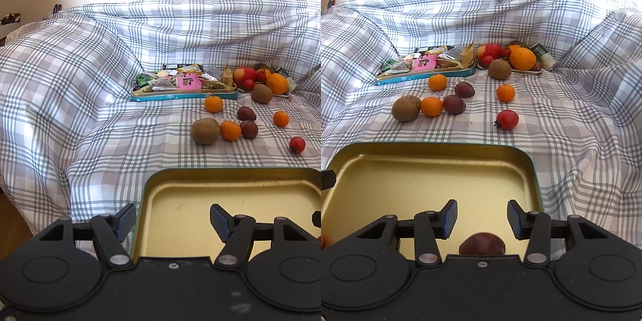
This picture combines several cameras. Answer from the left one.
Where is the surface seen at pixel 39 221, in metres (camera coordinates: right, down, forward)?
(-0.268, 0.131, 0.324)

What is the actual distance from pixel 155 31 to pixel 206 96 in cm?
28.5

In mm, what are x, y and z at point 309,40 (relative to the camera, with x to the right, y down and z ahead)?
(487, -412, 361)

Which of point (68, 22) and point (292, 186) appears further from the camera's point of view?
point (68, 22)

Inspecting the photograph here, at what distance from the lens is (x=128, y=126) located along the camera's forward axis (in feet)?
1.340

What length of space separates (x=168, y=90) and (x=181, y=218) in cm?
34.8

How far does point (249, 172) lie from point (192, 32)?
1.597 feet

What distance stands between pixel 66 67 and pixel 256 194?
49.4cm

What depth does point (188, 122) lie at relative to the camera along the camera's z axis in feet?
1.287

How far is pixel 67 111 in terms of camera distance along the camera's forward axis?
39.0 centimetres

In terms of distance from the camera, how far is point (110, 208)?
276mm

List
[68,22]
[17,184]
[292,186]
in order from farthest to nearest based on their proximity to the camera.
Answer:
[68,22] > [17,184] > [292,186]

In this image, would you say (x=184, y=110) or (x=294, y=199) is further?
(x=184, y=110)

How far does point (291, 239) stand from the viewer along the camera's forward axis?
0.228 ft

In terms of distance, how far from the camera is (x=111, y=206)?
276mm

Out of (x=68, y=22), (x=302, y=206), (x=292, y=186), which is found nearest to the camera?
(x=302, y=206)

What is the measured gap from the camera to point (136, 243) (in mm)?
199

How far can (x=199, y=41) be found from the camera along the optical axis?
48.9 cm

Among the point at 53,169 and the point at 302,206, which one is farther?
the point at 53,169

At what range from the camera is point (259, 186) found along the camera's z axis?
0.263 metres

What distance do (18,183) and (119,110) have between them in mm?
317

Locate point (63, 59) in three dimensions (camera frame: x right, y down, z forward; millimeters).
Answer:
(-254, -255, 373)

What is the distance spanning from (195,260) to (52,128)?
41.2 cm
